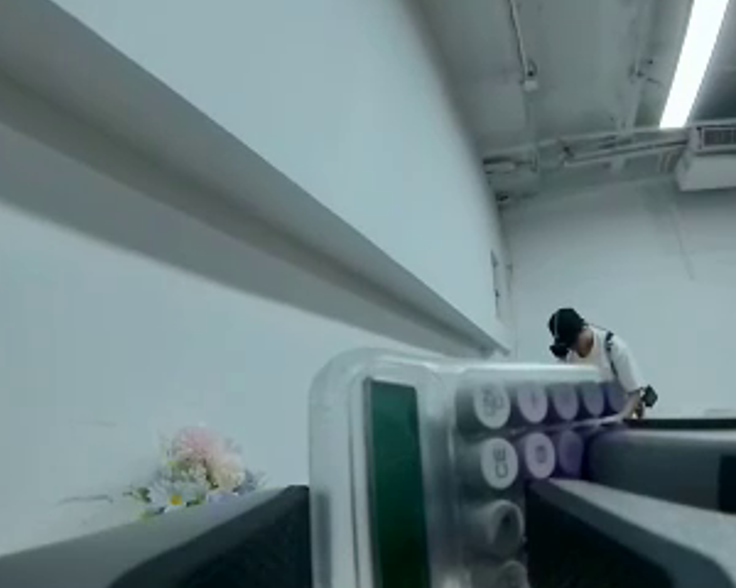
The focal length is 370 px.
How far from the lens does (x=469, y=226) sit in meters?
1.99

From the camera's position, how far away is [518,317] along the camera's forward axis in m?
3.25

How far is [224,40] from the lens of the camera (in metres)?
0.46

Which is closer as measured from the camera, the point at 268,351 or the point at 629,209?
the point at 268,351

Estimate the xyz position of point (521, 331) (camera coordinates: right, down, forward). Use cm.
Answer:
(141.1, 35.7, 321.1)

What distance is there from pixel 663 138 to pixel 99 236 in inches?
143.75

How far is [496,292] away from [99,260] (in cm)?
259.0

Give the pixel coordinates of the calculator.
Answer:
[428,510]

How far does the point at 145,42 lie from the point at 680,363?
3674mm

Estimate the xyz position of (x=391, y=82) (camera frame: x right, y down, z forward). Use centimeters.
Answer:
(6.3, -68.6, 109.3)

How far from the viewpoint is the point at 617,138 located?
250.1 cm

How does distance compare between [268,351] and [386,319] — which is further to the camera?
[386,319]

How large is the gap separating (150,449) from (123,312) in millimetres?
197

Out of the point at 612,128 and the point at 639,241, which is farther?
the point at 639,241

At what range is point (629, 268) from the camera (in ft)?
9.34

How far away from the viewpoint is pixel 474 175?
2441 mm

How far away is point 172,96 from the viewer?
0.40 m

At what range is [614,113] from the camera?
240.2 cm
